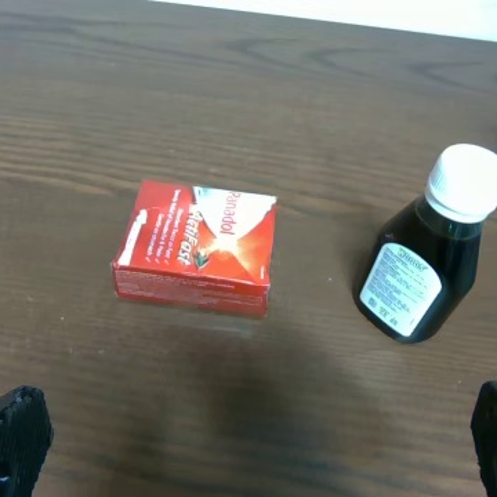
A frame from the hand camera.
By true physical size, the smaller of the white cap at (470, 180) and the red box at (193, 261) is the white cap.
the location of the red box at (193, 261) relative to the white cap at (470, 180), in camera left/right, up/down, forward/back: 0.12 m to the left, 0.03 m down and 0.06 m forward
